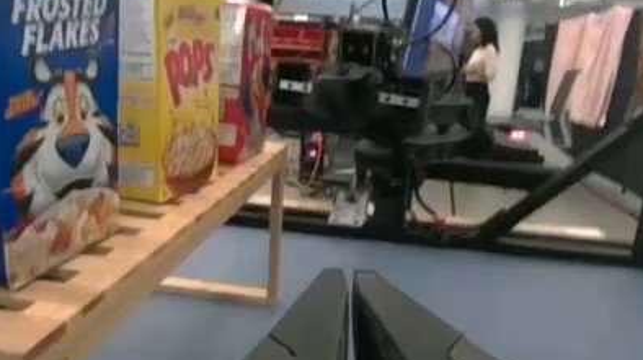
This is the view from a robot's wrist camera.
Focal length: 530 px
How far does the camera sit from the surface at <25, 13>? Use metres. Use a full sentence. The range from the camera to the surface at <25, 13> is 0.164 m.
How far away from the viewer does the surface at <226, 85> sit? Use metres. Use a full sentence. Relative to the camera, the surface at <226, 85> sits at a depth of 0.387 m.
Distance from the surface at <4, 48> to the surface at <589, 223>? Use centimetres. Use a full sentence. The surface at <4, 48> lies at a distance from the surface at <589, 223> of about 88.5 cm.
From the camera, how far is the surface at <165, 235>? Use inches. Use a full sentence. Measured from the camera, the surface at <165, 235> is 9.5 in away.
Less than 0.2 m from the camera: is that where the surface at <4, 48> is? yes
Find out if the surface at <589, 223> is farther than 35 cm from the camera yes
